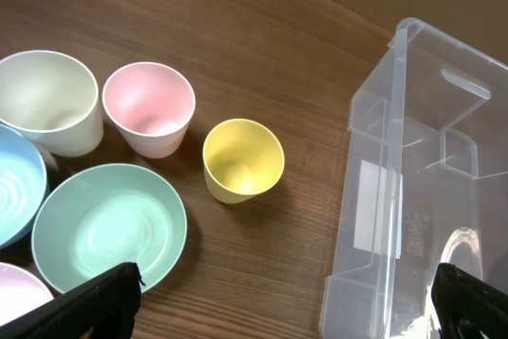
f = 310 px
If I put my fingers on the left side of the pink cup at [149, 98], from the camera's view, are they between the pink cup at [149, 98] and the yellow cup at [243, 152]? Return JSON.

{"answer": "no"}

If something struck the light blue bowl at [17, 178] on its left as seen in the photo, would the light blue bowl at [17, 178] move toward the edge or the middle of the frame? Return JSON.

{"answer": "the middle"}

If every pixel's x is replaced by image width minus x, does the pink cup at [149, 98] then sit to the right or left of the yellow cup at [243, 152]? Return JSON.

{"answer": "right"}

